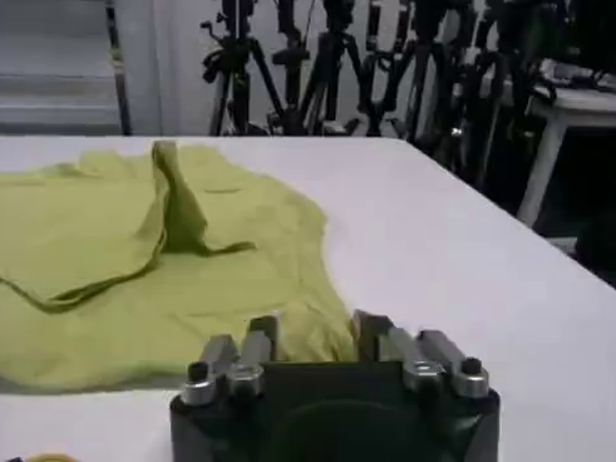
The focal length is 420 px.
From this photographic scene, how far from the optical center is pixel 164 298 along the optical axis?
0.812 ft

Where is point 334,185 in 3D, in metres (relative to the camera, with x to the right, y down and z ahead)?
(0.028, -0.047, 0.434)

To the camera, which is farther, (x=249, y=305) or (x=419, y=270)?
(x=419, y=270)

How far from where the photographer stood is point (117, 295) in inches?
9.77

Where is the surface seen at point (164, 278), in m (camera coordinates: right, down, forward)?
(-0.092, 0.030, 0.266)

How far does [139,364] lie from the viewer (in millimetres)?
198

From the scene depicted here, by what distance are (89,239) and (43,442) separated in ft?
0.547

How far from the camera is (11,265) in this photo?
0.877 feet

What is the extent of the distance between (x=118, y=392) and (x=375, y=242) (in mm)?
208

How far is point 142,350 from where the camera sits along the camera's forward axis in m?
0.208

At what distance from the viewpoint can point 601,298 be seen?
0.904ft

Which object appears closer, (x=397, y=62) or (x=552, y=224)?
(x=397, y=62)

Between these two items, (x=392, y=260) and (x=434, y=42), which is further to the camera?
(x=434, y=42)

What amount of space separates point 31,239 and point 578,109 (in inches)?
53.02

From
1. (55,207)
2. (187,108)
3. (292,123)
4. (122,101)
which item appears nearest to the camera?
(55,207)

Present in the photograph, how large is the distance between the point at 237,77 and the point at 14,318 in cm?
84.9

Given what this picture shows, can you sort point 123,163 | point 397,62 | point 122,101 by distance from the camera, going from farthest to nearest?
point 397,62 > point 122,101 > point 123,163

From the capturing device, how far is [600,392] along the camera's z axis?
201 millimetres

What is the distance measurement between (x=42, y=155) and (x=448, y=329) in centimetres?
46.5

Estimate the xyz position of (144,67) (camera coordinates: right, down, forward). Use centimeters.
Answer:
(-40.6, -40.7, 104.0)

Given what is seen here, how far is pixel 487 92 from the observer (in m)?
1.270

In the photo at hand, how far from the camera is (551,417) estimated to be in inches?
7.34

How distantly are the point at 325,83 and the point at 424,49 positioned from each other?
0.963 feet
